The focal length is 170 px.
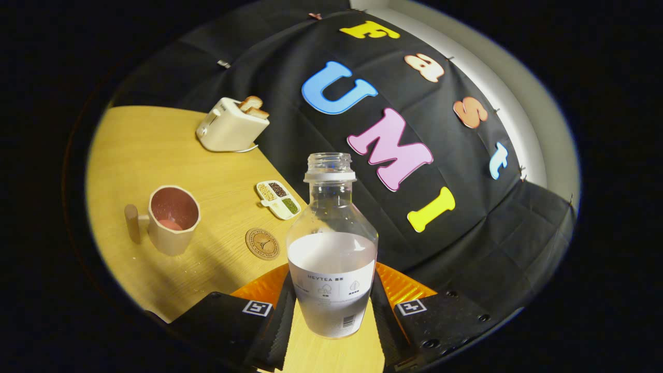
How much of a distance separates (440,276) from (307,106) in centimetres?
123.6

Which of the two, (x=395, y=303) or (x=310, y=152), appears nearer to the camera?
(x=395, y=303)

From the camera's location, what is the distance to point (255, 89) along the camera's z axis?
0.689 metres

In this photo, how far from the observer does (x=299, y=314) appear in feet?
0.765

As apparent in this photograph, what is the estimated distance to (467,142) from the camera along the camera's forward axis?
654 mm

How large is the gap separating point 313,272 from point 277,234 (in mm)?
335

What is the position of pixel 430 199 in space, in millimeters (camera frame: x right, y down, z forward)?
(463, 33, 742)

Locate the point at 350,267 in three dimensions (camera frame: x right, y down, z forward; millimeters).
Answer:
(9, 49, 89)

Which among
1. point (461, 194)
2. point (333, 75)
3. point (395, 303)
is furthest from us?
point (461, 194)

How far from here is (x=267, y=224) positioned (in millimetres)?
392

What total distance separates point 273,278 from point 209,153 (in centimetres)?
51.2

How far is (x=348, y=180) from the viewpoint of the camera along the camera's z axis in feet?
0.329

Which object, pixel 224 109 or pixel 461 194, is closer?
pixel 224 109

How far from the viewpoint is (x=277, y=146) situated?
2.466 ft

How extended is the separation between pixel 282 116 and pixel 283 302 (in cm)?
84.3

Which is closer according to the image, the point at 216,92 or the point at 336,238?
the point at 336,238

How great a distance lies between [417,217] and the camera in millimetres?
769

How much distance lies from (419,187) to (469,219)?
1.405 ft

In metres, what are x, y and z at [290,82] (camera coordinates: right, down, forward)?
(-0.231, -0.652, 0.668)

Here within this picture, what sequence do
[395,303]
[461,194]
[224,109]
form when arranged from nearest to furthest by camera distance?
[395,303], [224,109], [461,194]

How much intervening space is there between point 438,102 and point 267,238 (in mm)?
972

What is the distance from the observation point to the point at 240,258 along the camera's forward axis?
26.2 cm

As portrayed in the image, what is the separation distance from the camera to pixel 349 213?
103mm
